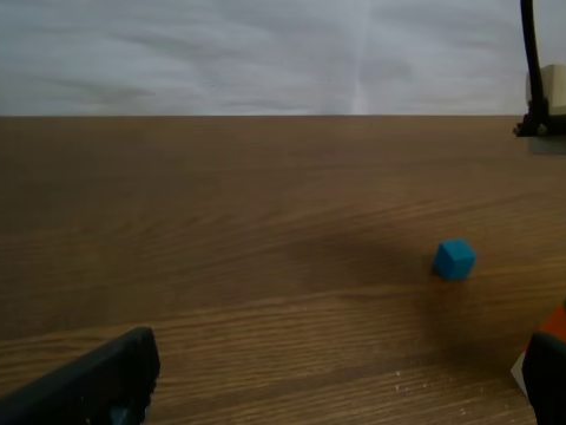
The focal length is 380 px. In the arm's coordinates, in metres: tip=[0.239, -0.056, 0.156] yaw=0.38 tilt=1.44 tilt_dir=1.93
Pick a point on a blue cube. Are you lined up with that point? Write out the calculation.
Blue cube: pixel (453, 259)
Going straight down, the gripper lands: below the picture
Offset right in the picture ≈ 0.113 m
Offset up in the picture ≈ 0.215 m
Picture right, in the arm's axes = (cos(yaw), sin(yaw)) = (cos(0.38), sin(0.38)) = (0.929, 0.371)
Picture up, in the arm's axes = (-sin(yaw), cos(yaw)) = (-0.371, 0.929)
Move = offset right · picture right + offset up · picture up = 0.113 · (0.929, 0.371) + 0.215 · (-0.371, 0.929) = (0.025, 0.242) m
Target = tip + move = (0.239, -0.056) + (0.025, 0.242) = (0.264, 0.186) m
Length of the move = √(0.025² + 0.242²) = 0.243 m
Lined up (within 0.02 m)? 0.243 ≥ 0.02, so no
